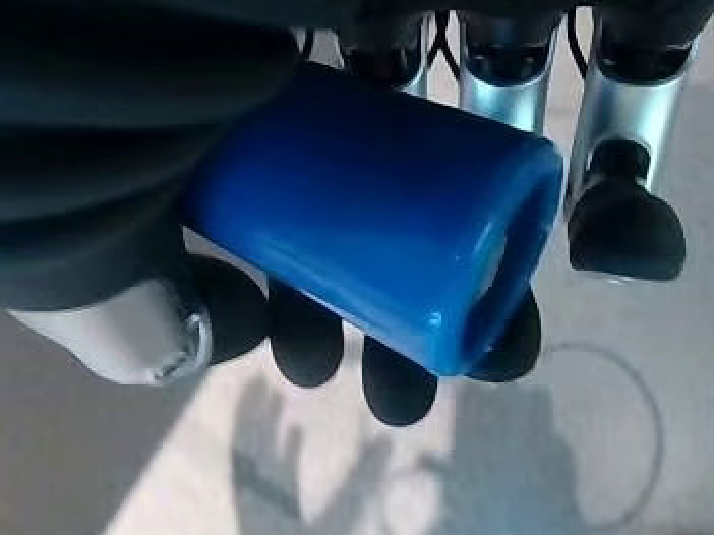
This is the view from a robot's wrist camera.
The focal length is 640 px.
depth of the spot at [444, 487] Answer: 14.6 inches.
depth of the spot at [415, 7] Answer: 3.1 inches.
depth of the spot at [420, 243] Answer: 3.4 inches.
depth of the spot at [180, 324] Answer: 4.0 inches.
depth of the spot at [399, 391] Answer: 5.0 inches.
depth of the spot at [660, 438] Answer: 14.1 inches.
